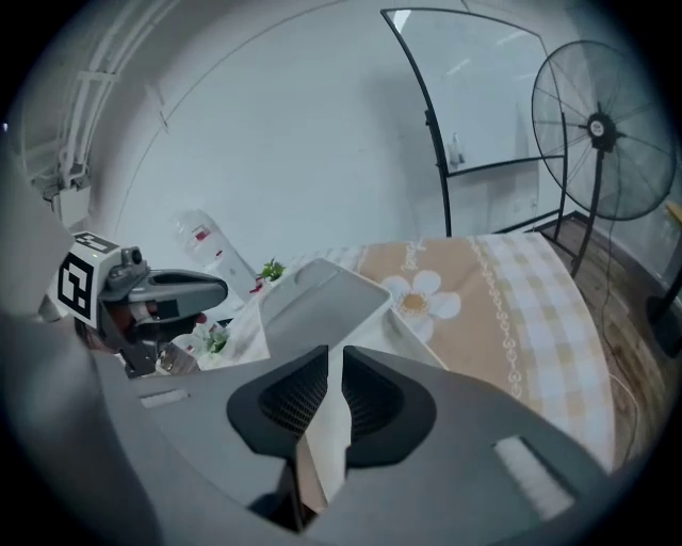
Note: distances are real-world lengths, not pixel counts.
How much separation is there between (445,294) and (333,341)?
0.746 feet

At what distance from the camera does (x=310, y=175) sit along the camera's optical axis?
924mm

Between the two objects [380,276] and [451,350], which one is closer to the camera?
[451,350]

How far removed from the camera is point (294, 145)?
819 mm

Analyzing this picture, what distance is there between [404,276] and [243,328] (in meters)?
0.488

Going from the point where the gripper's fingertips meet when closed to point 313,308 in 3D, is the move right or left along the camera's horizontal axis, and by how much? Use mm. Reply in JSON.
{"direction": "left", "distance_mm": 39}

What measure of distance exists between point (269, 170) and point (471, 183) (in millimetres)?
1361

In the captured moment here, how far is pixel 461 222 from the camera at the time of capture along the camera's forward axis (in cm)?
99.8

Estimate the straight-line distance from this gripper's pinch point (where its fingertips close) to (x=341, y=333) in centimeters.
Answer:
10.4

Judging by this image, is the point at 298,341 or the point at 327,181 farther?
the point at 327,181

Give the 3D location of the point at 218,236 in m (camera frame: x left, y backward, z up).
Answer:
(1.037, -1.172, 0.289)

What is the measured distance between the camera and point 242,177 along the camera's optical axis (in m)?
0.927

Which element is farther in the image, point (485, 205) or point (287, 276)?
point (485, 205)

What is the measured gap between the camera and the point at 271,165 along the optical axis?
2.915 ft

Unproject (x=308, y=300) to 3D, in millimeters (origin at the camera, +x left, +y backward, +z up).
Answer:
(59, -292, -56)

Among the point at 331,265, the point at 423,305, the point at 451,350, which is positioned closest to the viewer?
the point at 451,350

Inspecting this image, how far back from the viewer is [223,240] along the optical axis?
120.9 centimetres

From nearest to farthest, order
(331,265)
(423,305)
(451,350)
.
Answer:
(451,350)
(423,305)
(331,265)

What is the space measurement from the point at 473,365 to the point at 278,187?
3.984ft

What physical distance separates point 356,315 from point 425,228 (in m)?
1.103

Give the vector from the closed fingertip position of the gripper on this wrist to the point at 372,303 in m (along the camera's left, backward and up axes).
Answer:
(-0.053, -0.121, 0.005)

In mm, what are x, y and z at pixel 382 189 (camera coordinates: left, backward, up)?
(-266, -950, 517)

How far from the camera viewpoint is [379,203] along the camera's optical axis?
1002mm

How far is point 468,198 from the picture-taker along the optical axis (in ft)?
2.941

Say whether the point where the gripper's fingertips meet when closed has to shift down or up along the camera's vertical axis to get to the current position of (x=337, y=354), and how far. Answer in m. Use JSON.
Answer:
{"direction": "down", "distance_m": 0.054}

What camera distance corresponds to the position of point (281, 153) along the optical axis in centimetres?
84.4

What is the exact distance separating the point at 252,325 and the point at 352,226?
894 millimetres
